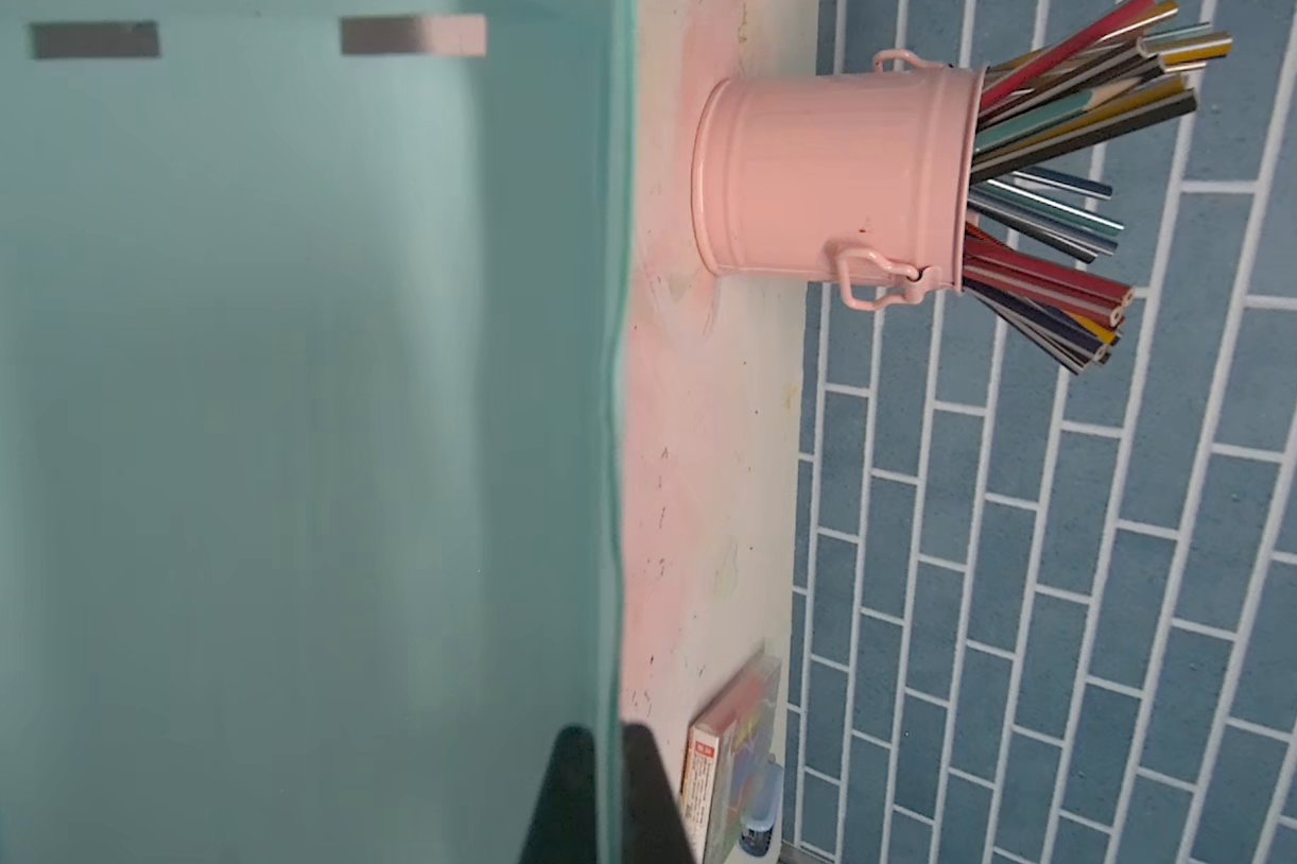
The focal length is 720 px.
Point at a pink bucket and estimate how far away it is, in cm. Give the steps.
Location: (828, 166)
Opposite edges: (694, 160), (967, 189)
Size in pixels = sqrt((967 - 694)^2 + (189 - 160)^2) = 275 px
True size: about 11.6 cm
Depth = focal length * true size / size in pixels = 720 * 11.6 / 275 = 30.4 cm
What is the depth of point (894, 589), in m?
0.617
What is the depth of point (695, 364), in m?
0.375
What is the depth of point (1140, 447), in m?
0.494
